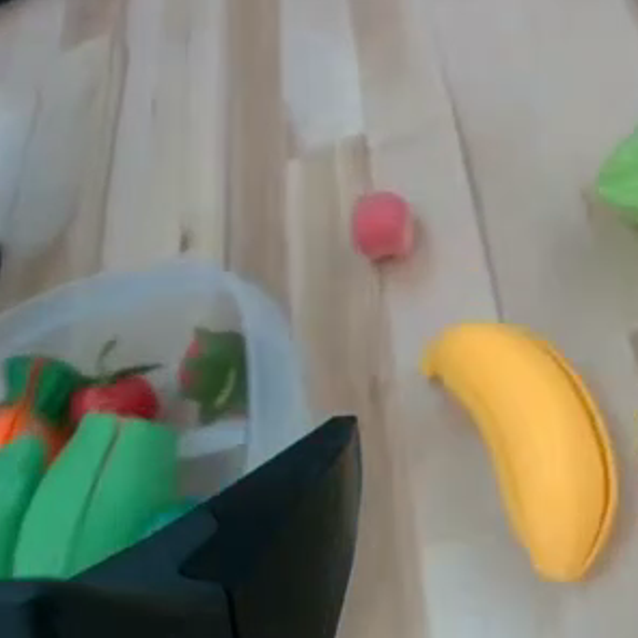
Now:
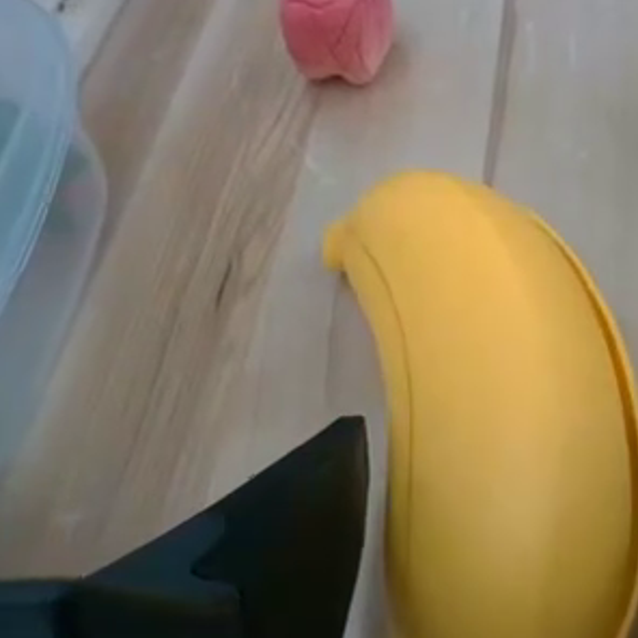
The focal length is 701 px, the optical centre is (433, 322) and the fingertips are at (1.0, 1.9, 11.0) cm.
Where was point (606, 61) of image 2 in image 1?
[537, 209]
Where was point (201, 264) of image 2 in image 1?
[354, 386]
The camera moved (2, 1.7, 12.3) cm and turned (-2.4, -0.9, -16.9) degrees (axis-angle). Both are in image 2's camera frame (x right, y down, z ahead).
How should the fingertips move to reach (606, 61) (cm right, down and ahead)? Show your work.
Match in image 1: (537, 209)
Lens distortion: small
With the camera's turn undone = (537, 209) rotated by (2.4, 0.9, 16.9) degrees = (582, 216)
Shift in y = 216 - 61 = 155 px
Pixels from centre = 216 - 322 = -106 px
Depth = (focal length * move down - pixels from centre * move ahead) / shift = (701 * 1.7 - (-106) * 12.3) / 155 = (1191.7 - (-1303.8)) / 155 = 2495.5 / 155 = 16.1 cm
Right of the camera = (x - centre x) * depth / focal length = (606 - 433) * 16.1 / 701 = 4.0 cm
Down from the camera = (y - centre y) * depth / focal length = (61 - 322) * 16.1 / 701 = -6.0 cm
Offset = (right, down, depth) - fingertips = (4.0, -6.0, 16.1) - (1.0, 1.9, 11.0) = (3.0, -7.9, 5.1) cm
Between the fingers? no
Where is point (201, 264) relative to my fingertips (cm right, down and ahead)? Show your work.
Match in image 1: (354, 386)
Lens distortion: small
With the camera's turn undone = (354, 386) rotated by (2.4, 0.9, 16.9) degrees = (354, 333)
Shift in x = 354 - 201 = 153 px
Pixels from centre = 354 - 433 = -79 px
Depth = (focal length * move right - pixels from centre * move ahead) / shift = (701 * 2 - (-79) * 12.3) / 153 = (1402 - (-971.7)) / 153 = 2373.7 / 153 = 15.5 cm
Right of the camera = (x - centre x) * depth / focal length = (201 - 433) * 15.5 / 701 = -5.1 cm
Down from the camera = (y - centre y) * depth / focal length = (264 - 322) * 15.5 / 701 = -1.3 cm
Offset = (right, down, depth) - fingertips = (-5.1, -1.3, 15.5) - (1.0, 1.9, 11.0) = (-6.1, -3.2, 4.5) cm
Between the fingers? no
